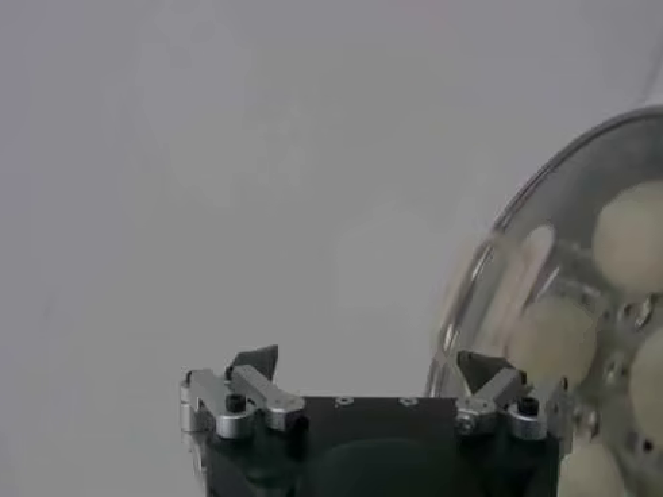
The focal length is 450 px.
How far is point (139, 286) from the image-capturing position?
546mm

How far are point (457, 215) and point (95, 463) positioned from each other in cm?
55.4

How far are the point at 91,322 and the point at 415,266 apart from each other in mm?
410

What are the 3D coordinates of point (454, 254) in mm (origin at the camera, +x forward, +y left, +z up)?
(602, -169, -8)

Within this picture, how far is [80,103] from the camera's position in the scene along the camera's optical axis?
21.08 inches

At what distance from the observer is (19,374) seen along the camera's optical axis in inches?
20.88

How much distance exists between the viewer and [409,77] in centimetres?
59.1

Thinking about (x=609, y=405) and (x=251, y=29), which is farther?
(x=251, y=29)

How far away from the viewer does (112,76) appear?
1.770ft

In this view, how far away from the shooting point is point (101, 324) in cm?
54.1

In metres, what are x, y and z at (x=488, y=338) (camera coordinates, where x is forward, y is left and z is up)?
(0.394, -0.141, -0.081)

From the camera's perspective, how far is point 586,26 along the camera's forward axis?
62.7 cm

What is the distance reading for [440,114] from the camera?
599 millimetres

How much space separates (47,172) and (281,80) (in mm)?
301

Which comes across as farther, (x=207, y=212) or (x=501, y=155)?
(x=501, y=155)

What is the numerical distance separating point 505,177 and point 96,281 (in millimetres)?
548

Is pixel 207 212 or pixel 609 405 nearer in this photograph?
pixel 609 405

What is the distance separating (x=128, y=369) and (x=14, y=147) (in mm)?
294

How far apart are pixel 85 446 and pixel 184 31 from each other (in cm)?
51.8

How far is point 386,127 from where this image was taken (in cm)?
58.8

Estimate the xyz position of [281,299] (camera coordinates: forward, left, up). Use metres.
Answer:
(0.570, 0.063, -0.064)
